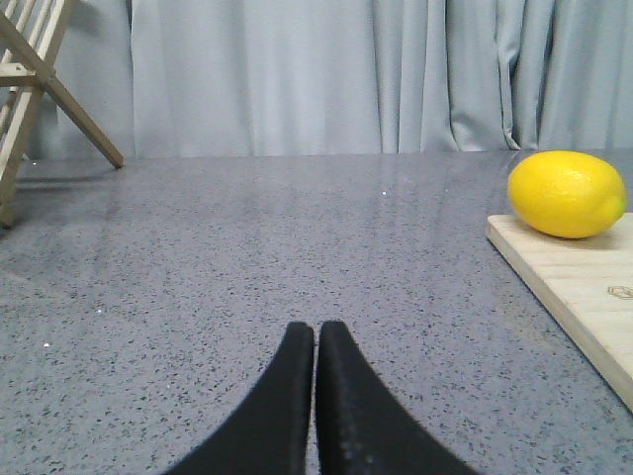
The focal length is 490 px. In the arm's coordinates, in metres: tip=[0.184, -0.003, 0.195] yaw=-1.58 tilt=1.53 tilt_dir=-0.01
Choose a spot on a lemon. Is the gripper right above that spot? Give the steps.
Lemon: at (568, 193)
Going straight down, the gripper lands: below the picture
Error right in the picture ≈ 0.177 m
Error up in the picture ≈ 0.228 m
Picture right, in the arm's axes = (cos(yaw), sin(yaw)) = (cos(-1.58), sin(-1.58)) = (-0.009, -1.000)
Picture up, in the arm's axes = (-sin(yaw), cos(yaw)) = (1.000, -0.009)
Move = error right × picture right + error up × picture up = 0.177 × (-0.009, -1.000) + 0.228 × (1.000, -0.009) = (0.226, -0.179) m
New position = tip + move = (0.184, -0.003) + (0.226, -0.179) = (0.410, -0.182) m
Length of the move = √(0.226² + (-0.179)²) = 0.288 m
Lined up (within 0.02 m)? 0.288 ≥ 0.02, so no
